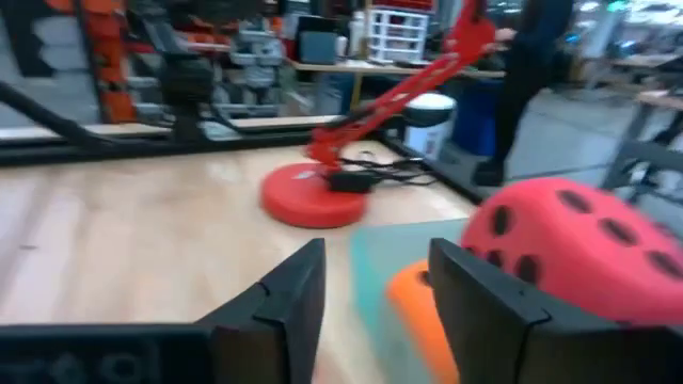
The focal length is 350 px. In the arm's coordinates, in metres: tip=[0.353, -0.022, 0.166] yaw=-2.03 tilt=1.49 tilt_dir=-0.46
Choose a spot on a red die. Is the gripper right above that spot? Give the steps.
Red die: at (577, 251)
Spot straight below the gripper: below the image
Error right in the image ≈ 0.086 m
Error up in the image ≈ 0.028 m
Image right, in the arm's axes = (cos(yaw), sin(yaw)) = (cos(-2.03), sin(-2.03)) = (-0.443, -0.896)
Image up, in the arm's axes = (-sin(yaw), cos(yaw)) = (0.896, -0.443)
Move = error right × image right + error up × image up = 0.086 × (-0.443, -0.896) + 0.028 × (0.896, -0.443) = (-0.013, -0.089) m
Goal = tip + move = (0.353, -0.022) + (-0.013, -0.089) = (0.340, -0.111) m
Distance to move = √((-0.013)² + (-0.089)²) = 0.090 m
Lined up (within 0.02 m)? 0.090 ≥ 0.02, so no
